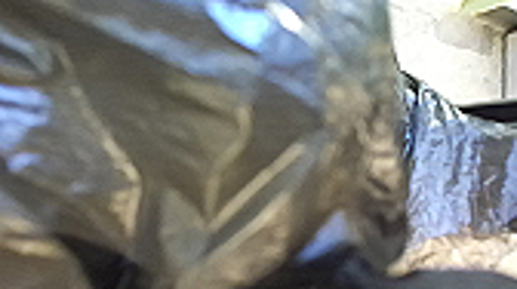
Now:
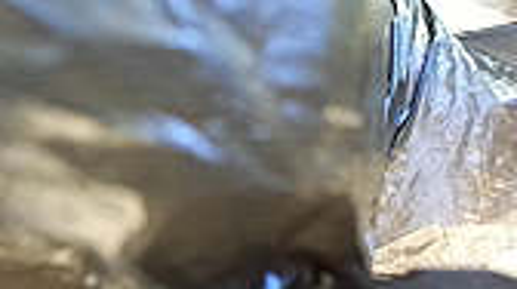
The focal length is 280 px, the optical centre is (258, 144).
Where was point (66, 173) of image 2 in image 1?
out of view
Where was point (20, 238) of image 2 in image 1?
out of view
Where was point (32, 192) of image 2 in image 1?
out of view
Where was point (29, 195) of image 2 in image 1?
out of view
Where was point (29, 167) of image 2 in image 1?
out of view
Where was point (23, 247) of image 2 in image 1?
out of view
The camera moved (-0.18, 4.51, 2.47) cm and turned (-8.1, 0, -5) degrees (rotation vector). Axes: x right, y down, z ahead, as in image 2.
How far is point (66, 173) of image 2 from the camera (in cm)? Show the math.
Match in image 1: out of view, so can't triangulate
Estimated depth ≈ 9.8 cm
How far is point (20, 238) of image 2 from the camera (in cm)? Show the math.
Match in image 1: out of view, so can't triangulate
Estimated depth ≈ 10.0 cm
